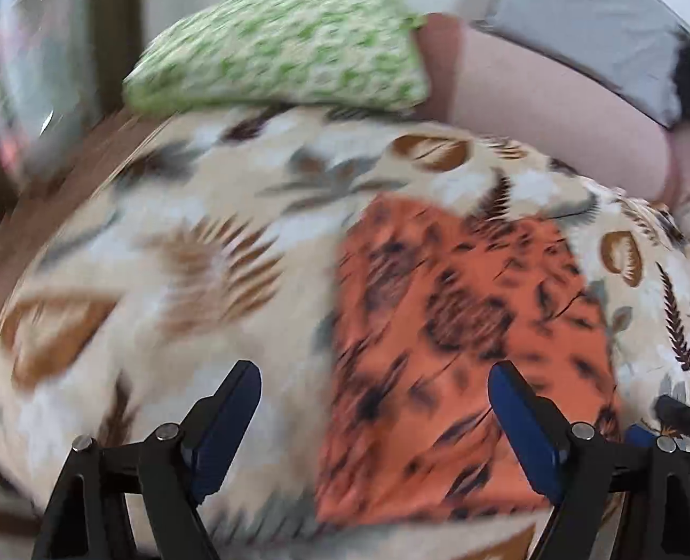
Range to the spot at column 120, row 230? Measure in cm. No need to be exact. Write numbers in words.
Twenty-nine centimetres
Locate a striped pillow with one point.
Not in view
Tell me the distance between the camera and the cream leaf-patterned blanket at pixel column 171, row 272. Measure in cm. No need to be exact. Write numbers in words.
Twenty-seven centimetres
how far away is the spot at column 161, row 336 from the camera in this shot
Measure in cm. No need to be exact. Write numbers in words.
Twenty-three centimetres
